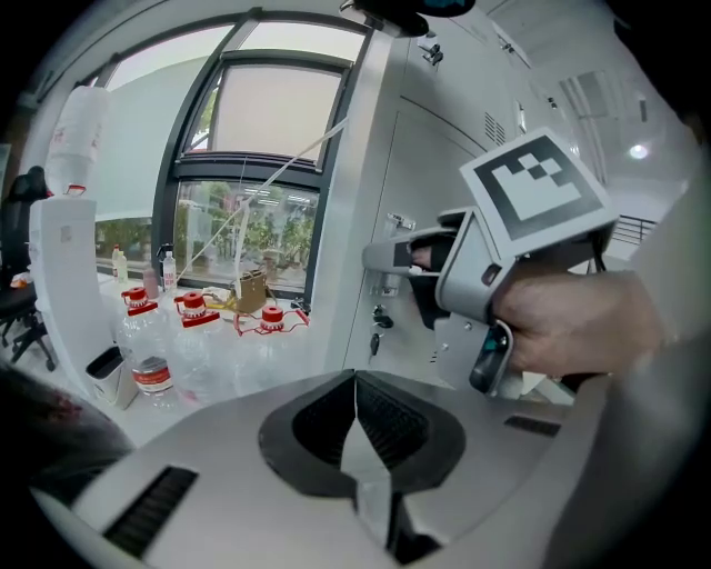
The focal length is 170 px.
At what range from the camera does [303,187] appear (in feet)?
2.549

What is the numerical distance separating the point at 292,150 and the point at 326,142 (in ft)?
0.596

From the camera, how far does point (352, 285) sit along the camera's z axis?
0.208 meters

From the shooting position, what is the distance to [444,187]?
202 millimetres

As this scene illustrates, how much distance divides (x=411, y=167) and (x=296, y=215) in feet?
2.527

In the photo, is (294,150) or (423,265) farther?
(294,150)

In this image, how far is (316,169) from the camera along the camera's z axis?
28.74 inches

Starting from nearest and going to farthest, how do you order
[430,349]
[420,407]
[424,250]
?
[420,407], [424,250], [430,349]

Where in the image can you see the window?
[244,167]

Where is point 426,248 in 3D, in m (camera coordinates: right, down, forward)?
(0.053, -0.027, 0.117)

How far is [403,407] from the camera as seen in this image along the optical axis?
60 millimetres

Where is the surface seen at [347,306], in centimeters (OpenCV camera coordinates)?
(-0.9, 2.7, 21.5)

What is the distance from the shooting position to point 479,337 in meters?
0.084

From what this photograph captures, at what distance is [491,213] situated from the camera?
67 millimetres

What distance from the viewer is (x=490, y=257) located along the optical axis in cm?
7.0

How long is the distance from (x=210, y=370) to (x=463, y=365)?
561 mm

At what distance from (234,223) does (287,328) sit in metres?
0.688

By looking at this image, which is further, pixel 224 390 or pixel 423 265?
pixel 224 390
